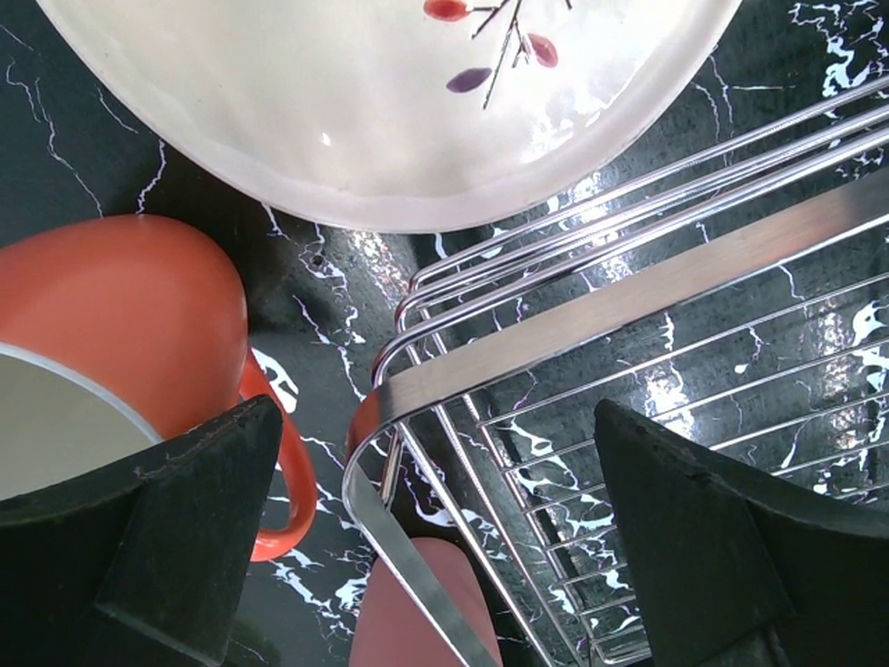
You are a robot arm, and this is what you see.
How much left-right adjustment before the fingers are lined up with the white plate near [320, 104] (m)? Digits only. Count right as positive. -0.038
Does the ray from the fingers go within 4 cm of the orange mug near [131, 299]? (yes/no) no
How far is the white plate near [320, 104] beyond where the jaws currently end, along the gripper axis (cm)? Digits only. 8.3
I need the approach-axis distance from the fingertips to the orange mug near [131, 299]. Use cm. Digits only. 0.9
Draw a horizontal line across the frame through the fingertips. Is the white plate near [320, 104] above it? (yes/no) yes
